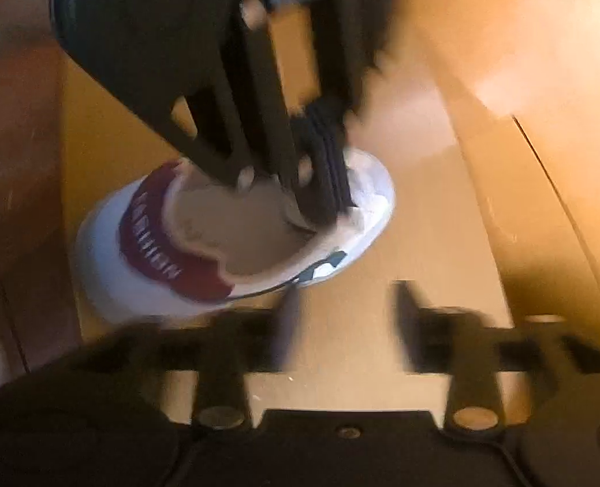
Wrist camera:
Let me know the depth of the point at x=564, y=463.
Roughly 1.7 in

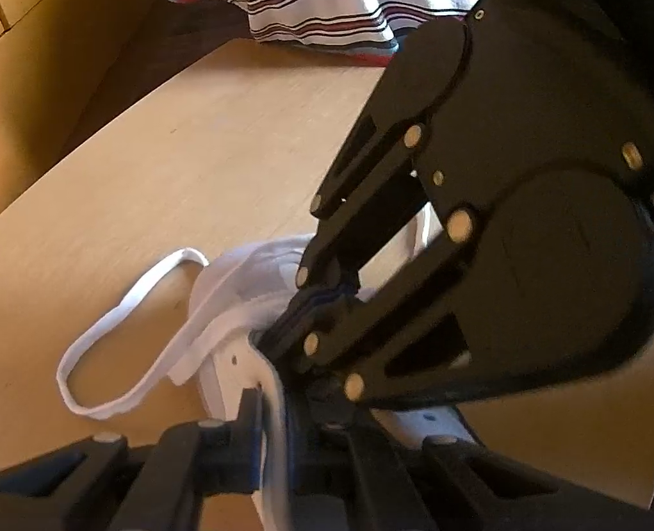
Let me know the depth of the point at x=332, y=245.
Roughly 5.9 in

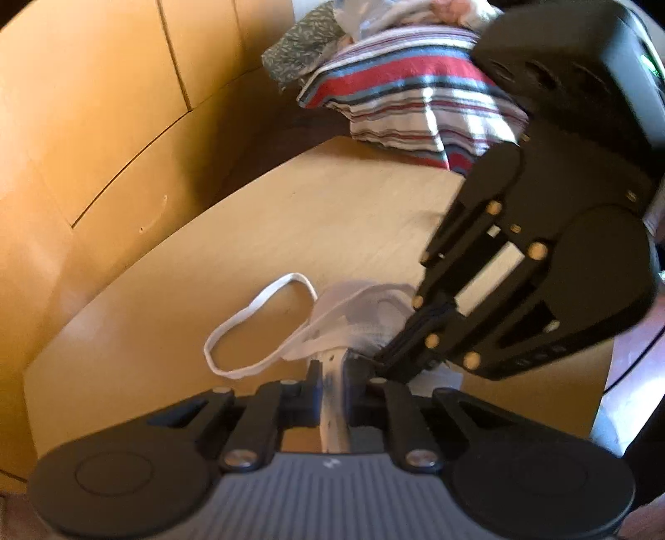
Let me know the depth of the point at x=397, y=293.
Roughly 8.0 in

